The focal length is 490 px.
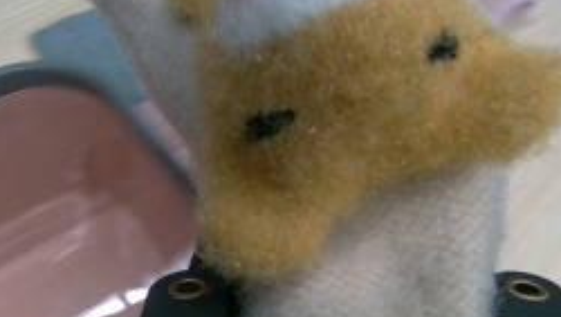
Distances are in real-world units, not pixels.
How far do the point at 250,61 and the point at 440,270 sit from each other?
0.038 meters

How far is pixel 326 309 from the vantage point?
0.218 ft

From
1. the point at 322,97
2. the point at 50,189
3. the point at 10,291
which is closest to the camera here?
the point at 322,97

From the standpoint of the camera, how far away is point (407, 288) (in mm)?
66

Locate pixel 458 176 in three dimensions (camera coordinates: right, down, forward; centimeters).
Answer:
(2.5, 0.3, 6.7)

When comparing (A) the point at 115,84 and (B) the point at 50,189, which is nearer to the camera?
(B) the point at 50,189

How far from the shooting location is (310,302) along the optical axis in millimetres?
67

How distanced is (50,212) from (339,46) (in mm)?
239

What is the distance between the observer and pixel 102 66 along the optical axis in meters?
0.312

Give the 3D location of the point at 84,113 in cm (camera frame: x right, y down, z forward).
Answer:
(-9.4, -2.1, 23.4)

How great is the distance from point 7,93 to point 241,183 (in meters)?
0.177

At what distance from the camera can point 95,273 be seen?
0.246m

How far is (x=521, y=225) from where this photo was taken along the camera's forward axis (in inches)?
11.54

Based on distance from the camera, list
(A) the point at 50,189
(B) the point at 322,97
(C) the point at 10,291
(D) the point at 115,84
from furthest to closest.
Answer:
(D) the point at 115,84
(A) the point at 50,189
(C) the point at 10,291
(B) the point at 322,97

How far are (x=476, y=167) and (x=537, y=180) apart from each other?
285 mm

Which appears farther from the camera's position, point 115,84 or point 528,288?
point 115,84

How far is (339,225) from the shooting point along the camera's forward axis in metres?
0.069

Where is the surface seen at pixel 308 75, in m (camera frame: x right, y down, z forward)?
(0.004, -0.011, 0.063)

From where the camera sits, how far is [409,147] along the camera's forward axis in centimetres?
6.5

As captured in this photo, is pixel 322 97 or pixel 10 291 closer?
pixel 322 97

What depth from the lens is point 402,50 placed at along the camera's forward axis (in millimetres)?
61
